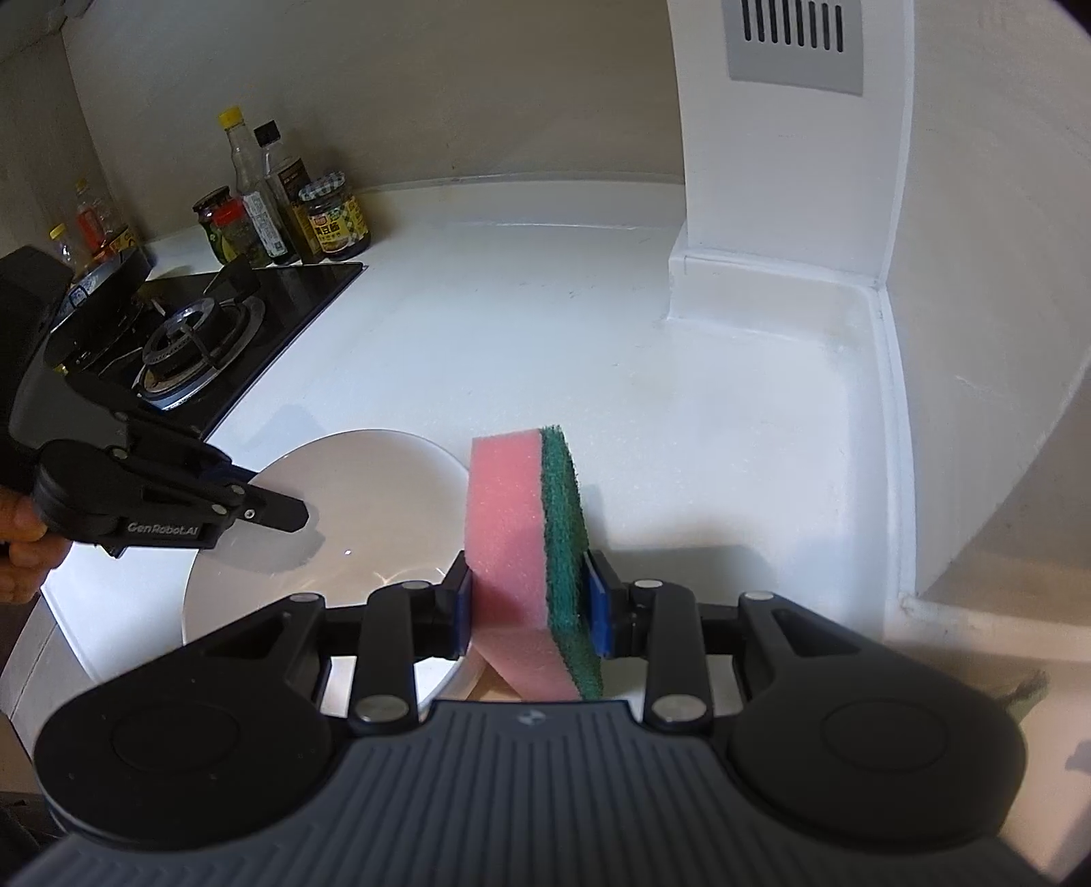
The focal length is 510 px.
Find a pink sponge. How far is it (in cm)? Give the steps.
Pixel: (524, 638)
Opposite edges: (472, 572), (577, 561)
Span in the image = √((577 - 472)² + (572 - 561)²) = 106 px
Physical span ≈ 2.5 cm
Distance = focal length · physical span / span in the image = 510 · 2.5 / 106 = 12.0 cm
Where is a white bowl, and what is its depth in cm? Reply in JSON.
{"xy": [384, 497], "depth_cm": 21.0}
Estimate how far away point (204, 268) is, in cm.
67.1
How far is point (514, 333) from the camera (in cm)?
37.6
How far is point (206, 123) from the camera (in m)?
0.523
